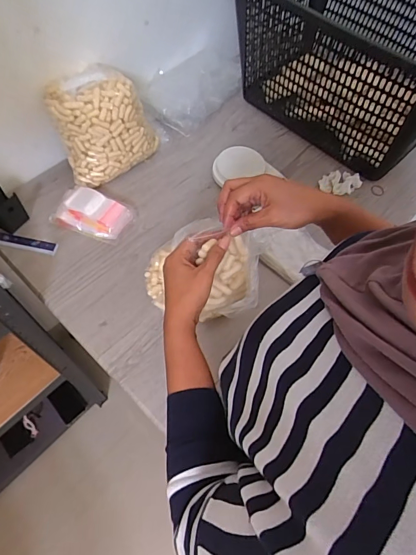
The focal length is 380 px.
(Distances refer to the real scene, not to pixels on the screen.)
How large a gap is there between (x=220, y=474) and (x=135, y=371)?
13.26 inches

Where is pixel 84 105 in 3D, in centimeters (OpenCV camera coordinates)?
(-24.2, -33.7, 74.2)

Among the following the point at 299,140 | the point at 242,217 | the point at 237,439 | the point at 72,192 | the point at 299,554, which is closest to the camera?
the point at 299,554

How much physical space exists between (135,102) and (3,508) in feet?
4.16

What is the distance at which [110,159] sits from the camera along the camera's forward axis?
2.746 feet

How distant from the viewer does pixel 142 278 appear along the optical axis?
2.585ft

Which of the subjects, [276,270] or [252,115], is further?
[252,115]

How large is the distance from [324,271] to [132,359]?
0.47 metres

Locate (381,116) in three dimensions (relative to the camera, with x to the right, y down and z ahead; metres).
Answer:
(0.359, -0.335, 0.787)

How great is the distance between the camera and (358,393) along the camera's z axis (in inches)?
8.77

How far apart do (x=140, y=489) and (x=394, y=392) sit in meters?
1.53

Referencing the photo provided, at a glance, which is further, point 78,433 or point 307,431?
point 78,433

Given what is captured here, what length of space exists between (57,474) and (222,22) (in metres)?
1.52

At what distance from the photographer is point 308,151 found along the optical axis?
3.268 feet

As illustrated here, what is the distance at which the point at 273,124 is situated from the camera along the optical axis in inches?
41.35

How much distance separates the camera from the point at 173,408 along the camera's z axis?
16.86 inches

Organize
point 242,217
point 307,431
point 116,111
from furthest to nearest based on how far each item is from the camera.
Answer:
point 116,111 > point 242,217 > point 307,431

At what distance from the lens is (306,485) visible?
0.651ft

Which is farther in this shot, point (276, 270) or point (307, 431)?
point (276, 270)

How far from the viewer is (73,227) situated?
32.72 inches

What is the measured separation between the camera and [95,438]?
4.488 feet

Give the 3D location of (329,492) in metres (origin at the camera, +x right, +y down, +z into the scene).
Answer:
(0.059, 0.105, 0.185)

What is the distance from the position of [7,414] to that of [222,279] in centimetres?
70.4
